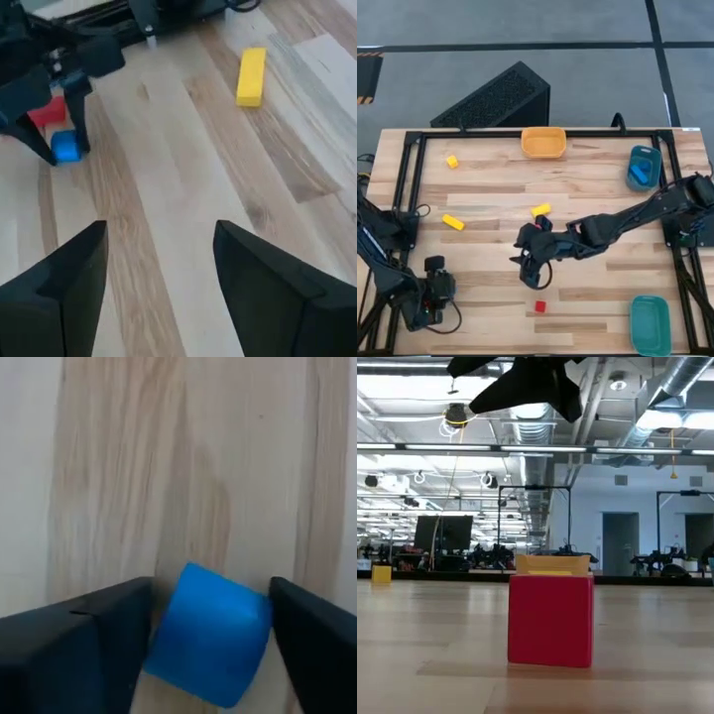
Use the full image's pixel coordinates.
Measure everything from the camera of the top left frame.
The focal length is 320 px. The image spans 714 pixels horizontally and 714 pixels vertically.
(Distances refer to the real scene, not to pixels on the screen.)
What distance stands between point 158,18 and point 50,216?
0.29m

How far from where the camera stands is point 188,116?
363 millimetres

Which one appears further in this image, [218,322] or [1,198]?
[1,198]

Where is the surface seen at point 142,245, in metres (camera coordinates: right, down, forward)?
(-0.034, 0.062, 0.295)

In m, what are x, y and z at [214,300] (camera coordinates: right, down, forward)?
(0.028, 0.099, 0.265)

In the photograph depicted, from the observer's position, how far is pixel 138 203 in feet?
1.04

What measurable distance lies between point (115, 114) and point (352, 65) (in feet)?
0.86

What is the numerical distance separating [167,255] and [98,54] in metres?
0.20

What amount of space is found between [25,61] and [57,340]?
0.25 metres

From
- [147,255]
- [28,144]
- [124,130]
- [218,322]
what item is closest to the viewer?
[218,322]

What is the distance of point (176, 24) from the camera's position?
16.40 inches

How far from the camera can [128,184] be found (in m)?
0.33

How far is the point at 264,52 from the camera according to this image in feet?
1.23

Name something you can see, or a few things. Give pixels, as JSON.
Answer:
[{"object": "red block", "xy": [46, 111]}]

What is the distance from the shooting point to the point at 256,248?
0.09 meters

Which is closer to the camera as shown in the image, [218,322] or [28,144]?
[218,322]

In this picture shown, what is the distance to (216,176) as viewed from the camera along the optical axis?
0.32 m

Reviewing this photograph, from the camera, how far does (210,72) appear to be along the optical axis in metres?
0.39
